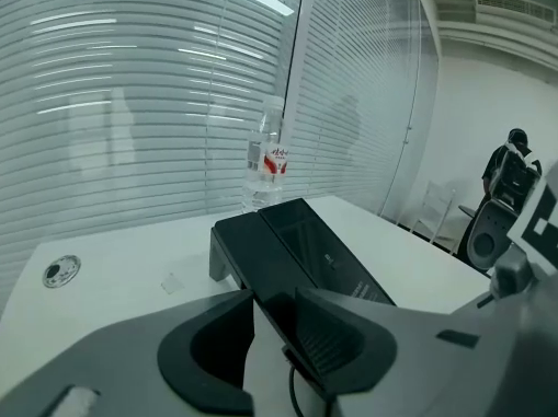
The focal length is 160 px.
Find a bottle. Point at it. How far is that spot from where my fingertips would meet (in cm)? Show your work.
Where the fingertips would meet: at (282, 287), depth ≈ 11.0 cm
Bottle: at (266, 158), depth ≈ 23.0 cm
Ahead = object depth - fingertip depth = 23.0 - 11.0 = 12.0 cm
Right of the fingertips ≈ -1.3 cm
Down from the fingertips ≈ -13.0 cm
Straight-line distance = √(ahead² + right² + down²) = √(12.0² + (-1.3)² + (-13.0)²) = 17.7 cm
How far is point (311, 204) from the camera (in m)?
0.474
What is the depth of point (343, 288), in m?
0.125
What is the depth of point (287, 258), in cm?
12.3
